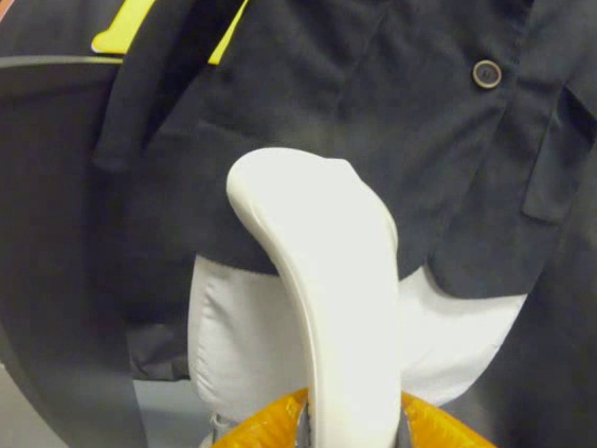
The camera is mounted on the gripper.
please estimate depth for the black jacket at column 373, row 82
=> Roughly 17 centimeters.
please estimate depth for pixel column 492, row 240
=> Roughly 24 centimeters.
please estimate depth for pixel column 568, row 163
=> Roughly 23 centimeters.
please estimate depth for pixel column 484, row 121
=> Roughly 20 centimeters.
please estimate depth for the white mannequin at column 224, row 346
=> Roughly 20 centimeters.
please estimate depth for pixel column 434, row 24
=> Roughly 16 centimeters.
